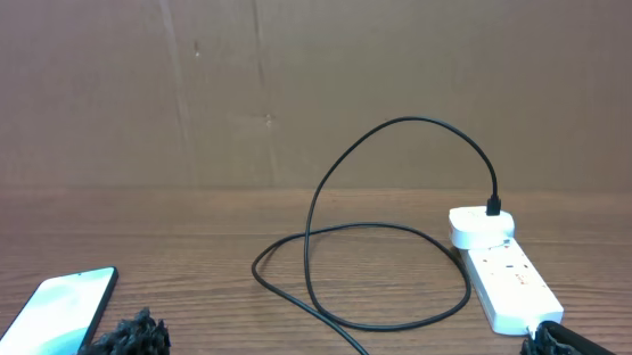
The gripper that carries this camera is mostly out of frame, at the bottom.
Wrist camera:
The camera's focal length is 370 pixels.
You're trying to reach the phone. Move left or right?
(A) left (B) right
(A) left

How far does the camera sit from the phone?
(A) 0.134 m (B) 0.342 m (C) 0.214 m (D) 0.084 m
(B) 0.342 m

